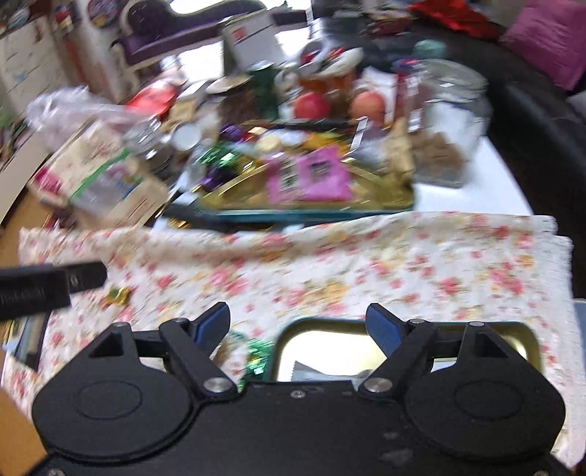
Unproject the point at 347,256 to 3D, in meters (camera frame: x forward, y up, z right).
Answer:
(0.337, -0.019, 0.059)

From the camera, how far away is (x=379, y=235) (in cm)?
32.7

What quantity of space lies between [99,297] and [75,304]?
0.191 feet

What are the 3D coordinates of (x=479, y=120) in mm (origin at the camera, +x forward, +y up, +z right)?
(298, 170, 255)

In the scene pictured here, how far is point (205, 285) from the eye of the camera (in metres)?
0.331

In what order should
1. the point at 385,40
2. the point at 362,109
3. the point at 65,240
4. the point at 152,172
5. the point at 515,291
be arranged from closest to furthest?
the point at 515,291 → the point at 65,240 → the point at 152,172 → the point at 362,109 → the point at 385,40

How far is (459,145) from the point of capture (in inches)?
13.53

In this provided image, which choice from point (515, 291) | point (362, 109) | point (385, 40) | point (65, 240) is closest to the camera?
point (515, 291)

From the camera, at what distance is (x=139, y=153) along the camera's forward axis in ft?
1.295

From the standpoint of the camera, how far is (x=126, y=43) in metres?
1.432

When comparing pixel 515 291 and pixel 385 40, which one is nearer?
pixel 515 291

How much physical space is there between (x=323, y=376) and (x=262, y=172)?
0.844 feet

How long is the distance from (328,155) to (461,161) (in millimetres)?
222

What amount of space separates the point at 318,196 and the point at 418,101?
0.201 metres

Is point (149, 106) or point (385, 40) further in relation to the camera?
point (385, 40)

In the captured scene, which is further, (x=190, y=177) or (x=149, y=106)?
(x=149, y=106)

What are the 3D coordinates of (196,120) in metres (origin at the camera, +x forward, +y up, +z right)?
(0.540, 0.270, -0.232)

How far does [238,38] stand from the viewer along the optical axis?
435 millimetres

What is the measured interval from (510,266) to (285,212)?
0.321 metres

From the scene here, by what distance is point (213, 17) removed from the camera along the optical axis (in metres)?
1.713

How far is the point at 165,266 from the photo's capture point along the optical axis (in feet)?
1.132

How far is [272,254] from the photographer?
33.0 centimetres

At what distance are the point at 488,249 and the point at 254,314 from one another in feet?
1.071
